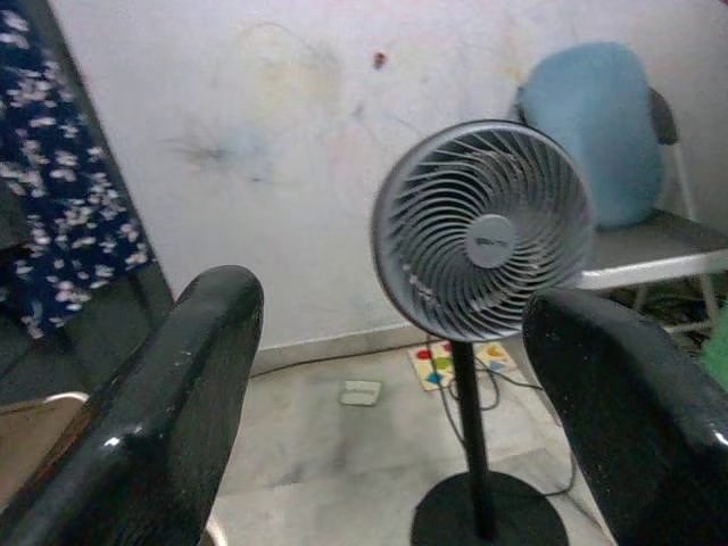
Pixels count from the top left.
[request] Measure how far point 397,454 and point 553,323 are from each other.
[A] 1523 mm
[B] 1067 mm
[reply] [B]
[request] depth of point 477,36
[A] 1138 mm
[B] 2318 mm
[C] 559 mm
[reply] [A]
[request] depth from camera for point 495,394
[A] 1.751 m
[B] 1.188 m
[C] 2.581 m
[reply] [B]
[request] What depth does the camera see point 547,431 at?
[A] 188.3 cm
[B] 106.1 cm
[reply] [B]
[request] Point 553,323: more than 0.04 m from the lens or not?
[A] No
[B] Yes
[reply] [B]
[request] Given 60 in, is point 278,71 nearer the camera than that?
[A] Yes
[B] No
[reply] [A]
